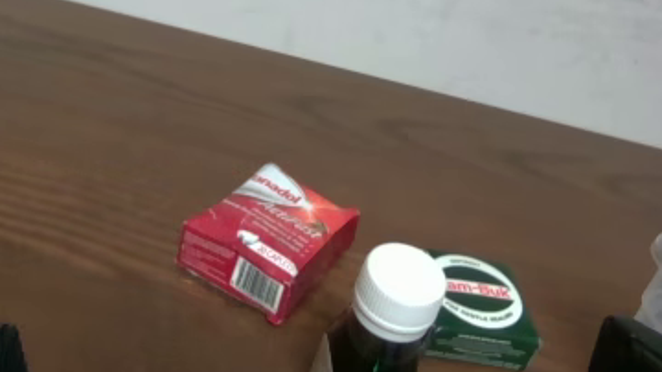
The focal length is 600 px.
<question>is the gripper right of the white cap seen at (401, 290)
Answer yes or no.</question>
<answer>no</answer>
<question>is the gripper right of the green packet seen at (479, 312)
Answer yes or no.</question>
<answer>no</answer>
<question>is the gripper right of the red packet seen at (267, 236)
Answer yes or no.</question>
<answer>yes</answer>
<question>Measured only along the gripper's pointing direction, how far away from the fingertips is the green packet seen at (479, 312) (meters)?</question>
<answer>approx. 0.18 m</answer>
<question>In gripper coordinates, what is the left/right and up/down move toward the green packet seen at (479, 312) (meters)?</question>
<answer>right 0.10 m, down 0.15 m</answer>
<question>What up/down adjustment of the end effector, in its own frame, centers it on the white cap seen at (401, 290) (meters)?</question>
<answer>down 0.06 m</answer>
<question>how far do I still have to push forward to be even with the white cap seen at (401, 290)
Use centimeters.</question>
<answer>approx. 9 cm</answer>
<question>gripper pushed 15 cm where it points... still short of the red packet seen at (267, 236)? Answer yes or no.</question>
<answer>yes</answer>
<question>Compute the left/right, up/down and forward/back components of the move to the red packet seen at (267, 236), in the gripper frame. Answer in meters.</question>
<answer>left 0.01 m, down 0.12 m, forward 0.19 m</answer>
